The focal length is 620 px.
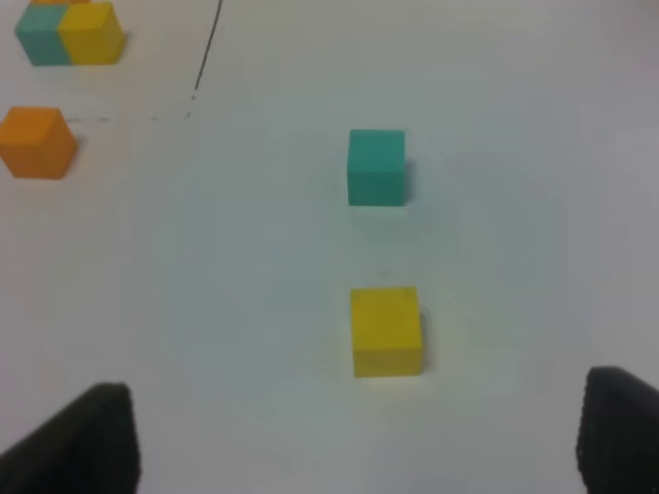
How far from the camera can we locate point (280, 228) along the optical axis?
0.45 m

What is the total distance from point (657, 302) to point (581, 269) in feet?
0.16

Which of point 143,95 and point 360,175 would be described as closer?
point 360,175

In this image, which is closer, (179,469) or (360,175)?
(179,469)

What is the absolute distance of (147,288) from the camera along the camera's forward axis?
42.1cm

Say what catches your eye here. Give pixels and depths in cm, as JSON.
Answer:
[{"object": "teal cube", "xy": [376, 168], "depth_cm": 43.1}, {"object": "orange cube", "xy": [36, 142], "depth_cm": 45.6}, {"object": "yellow cube", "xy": [386, 330], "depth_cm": 35.5}, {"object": "template", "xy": [69, 34], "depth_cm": 54.3}]

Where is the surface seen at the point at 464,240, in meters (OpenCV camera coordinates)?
(0.096, -0.007, 0.433)

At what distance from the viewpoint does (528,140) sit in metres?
0.49

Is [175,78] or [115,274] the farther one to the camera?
[175,78]

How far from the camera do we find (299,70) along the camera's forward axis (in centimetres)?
56.0

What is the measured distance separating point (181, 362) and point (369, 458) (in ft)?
0.42

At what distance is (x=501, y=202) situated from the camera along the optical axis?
45.3 cm

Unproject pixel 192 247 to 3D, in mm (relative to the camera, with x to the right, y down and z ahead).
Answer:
(-96, -3, 442)

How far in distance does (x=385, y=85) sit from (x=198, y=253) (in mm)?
228

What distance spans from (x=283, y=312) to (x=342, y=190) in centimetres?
11.4

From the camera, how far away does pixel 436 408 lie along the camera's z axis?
0.36 metres

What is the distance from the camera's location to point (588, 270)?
41.2 centimetres

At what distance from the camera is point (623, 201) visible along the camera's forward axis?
448mm
